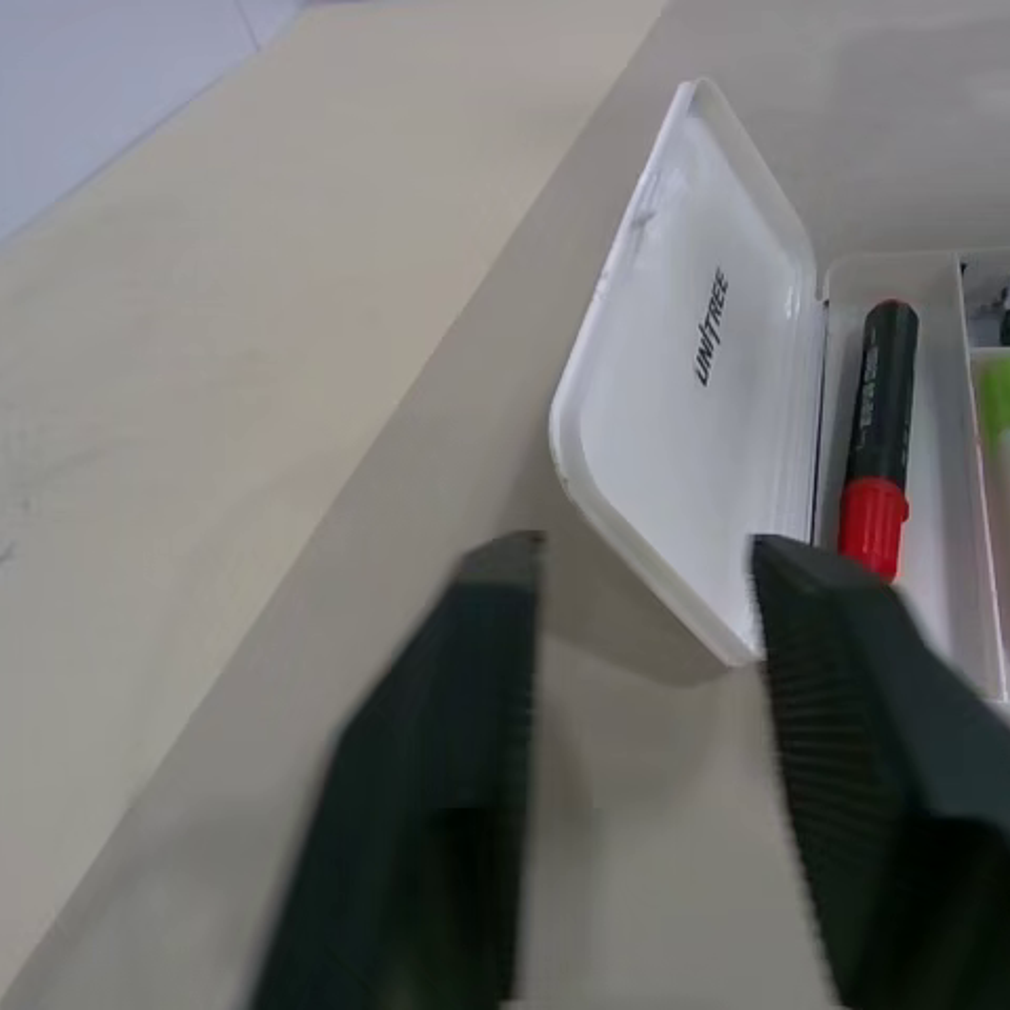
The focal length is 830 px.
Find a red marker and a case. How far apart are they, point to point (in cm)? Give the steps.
Red marker: at (876, 510), depth ~ 23.2 cm
Case: at (703, 405), depth ~ 22.2 cm
Offset across the image ~ 5.7 cm
Depth offset = 23.2 - 22.2 = 1.0 cm
Distance = sqrt(offset across the image**2 + depth offset**2) = sqrt(5.7**2 + 1.0**2) = 5.8 cm
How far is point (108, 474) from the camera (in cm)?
34.6
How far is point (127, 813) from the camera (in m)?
0.232
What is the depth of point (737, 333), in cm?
25.5
